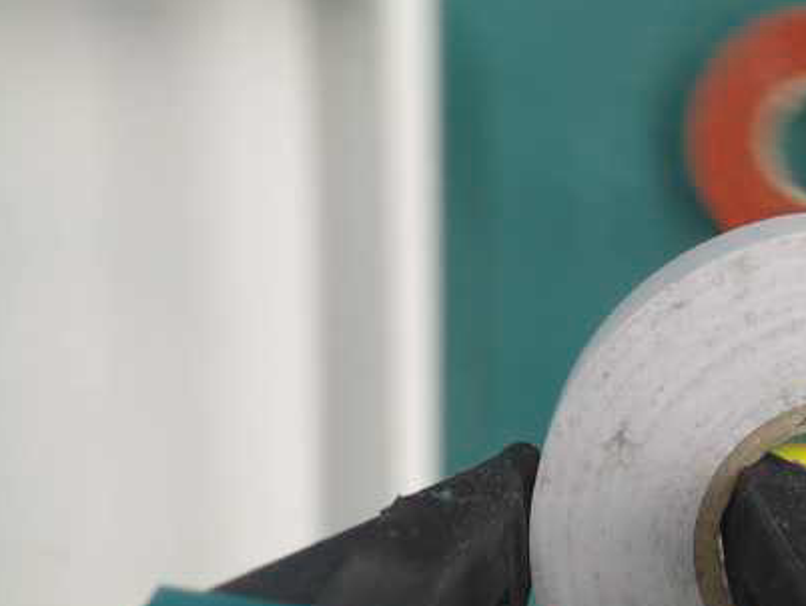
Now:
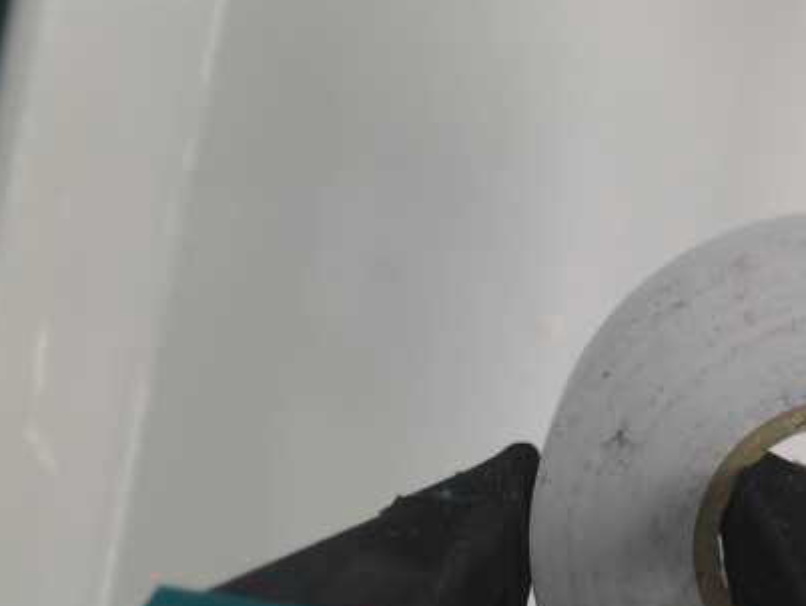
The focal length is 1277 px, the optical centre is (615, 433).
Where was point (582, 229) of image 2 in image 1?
[89, 307]
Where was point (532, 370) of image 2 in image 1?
[73, 415]
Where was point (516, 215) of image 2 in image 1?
[40, 305]
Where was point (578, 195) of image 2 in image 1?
[81, 283]
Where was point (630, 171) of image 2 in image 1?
[115, 259]
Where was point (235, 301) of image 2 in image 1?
out of view
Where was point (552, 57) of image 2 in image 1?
[43, 186]
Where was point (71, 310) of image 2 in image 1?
out of view
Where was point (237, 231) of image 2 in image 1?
out of view
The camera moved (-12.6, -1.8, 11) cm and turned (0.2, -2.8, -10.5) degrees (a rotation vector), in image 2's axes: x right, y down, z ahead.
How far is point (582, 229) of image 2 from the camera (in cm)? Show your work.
In image 1: (89, 307)
Lens distortion: small
With the camera's turn undone = (89, 307) rotated by (-0.2, 2.8, 10.5) degrees = (191, 227)
Parallax in x = 191 - 582 = -391 px
Pixels from centre = 191 - 615 = -424 px
Depth = (focal length * move right - pixels from centre * move ahead) / parallax = (1277 * (-12.6) - (-424) * 11) / (-391) = (-16090.2 - (-4664)) / (-391) = -11426.2 / (-391) = 29.2 cm
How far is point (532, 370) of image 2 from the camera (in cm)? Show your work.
In image 1: (73, 415)
Lens distortion: small
With the camera's turn undone = (73, 415) rotated by (-0.2, 2.8, 10.5) degrees = (157, 329)
Parallax in x = 157 - 532 = -375 px
Pixels from centre = 157 - 615 = -458 px
Depth = (focal length * move right - pixels from centre * move ahead) / parallax = (1277 * (-12.6) - (-458) * 11) / (-375) = (-16090.2 - (-5038)) / (-375) = -11052.2 / (-375) = 29.5 cm
